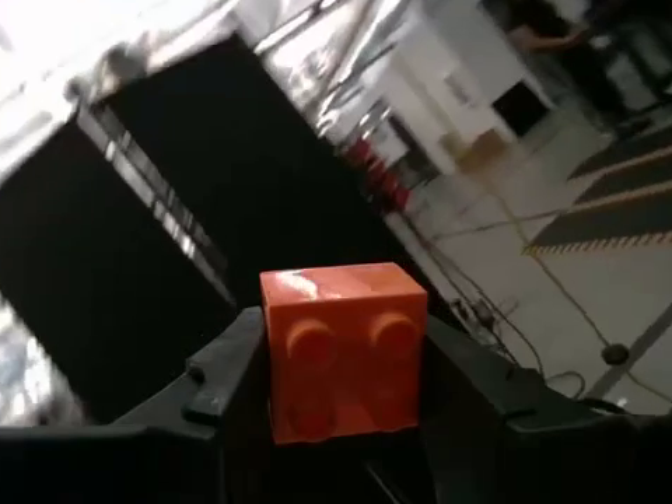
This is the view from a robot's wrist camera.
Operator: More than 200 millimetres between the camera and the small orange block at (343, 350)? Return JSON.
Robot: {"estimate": false}
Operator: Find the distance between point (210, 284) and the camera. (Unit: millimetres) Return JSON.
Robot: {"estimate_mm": 1170}
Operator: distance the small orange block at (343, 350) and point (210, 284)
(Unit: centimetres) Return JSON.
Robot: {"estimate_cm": 112.9}
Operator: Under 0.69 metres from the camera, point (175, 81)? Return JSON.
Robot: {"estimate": false}
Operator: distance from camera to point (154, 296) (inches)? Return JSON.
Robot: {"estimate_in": 44.6}
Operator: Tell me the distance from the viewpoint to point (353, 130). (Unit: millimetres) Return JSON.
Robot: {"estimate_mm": 4535}
